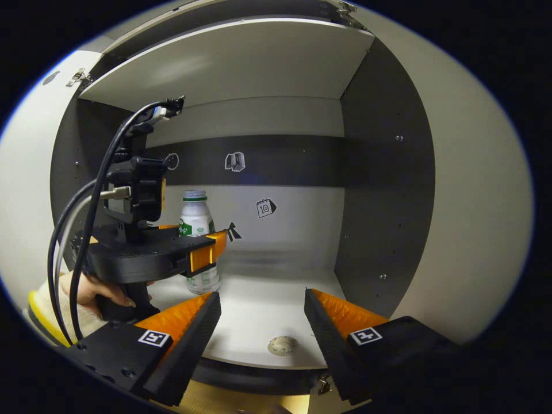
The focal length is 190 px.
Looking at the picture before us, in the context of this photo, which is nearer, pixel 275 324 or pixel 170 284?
pixel 275 324

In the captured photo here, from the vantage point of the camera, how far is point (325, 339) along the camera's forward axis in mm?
80

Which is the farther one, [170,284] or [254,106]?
[254,106]

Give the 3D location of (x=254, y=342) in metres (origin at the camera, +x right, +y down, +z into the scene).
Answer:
(-0.022, 0.195, 0.171)

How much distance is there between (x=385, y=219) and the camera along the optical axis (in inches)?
7.06

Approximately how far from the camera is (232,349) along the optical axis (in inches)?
6.06

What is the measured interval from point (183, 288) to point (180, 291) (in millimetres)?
13

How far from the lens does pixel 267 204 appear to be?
0.362 m

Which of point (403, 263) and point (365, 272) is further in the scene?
point (365, 272)

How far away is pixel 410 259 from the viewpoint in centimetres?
12.1

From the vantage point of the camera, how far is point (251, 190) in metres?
0.359

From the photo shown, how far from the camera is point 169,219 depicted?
1.276ft

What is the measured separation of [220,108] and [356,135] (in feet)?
0.941

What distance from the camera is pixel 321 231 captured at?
363 mm

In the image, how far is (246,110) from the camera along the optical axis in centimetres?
33.6

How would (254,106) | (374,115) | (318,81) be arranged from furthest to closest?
1. (254,106)
2. (318,81)
3. (374,115)

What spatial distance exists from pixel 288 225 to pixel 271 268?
11.8cm

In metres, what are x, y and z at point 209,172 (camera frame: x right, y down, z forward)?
(-0.137, -0.083, 0.360)

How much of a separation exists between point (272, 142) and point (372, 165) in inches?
7.87

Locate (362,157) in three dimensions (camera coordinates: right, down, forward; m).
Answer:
(0.132, -0.084, 0.248)

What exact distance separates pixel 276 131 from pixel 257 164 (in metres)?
0.084

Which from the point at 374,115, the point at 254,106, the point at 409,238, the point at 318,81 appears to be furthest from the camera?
the point at 254,106

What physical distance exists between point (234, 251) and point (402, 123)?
15.39 inches
